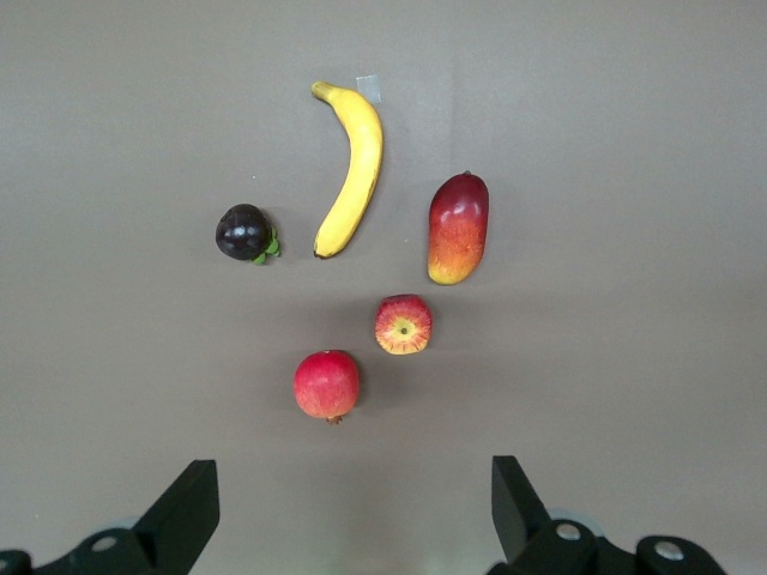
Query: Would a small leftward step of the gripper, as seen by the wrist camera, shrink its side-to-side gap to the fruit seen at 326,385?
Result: Yes
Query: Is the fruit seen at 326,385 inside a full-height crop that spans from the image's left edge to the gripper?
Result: Yes
